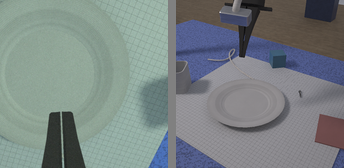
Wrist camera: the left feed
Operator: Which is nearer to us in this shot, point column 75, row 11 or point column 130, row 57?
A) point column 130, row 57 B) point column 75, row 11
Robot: B
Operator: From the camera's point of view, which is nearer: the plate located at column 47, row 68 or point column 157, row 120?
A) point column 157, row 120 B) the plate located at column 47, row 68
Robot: B
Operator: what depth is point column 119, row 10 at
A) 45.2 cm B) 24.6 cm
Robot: B
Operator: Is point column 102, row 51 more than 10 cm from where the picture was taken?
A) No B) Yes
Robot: B
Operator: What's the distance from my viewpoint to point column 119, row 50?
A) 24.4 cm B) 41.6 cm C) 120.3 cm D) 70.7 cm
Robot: A
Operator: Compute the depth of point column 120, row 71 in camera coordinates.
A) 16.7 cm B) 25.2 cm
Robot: B
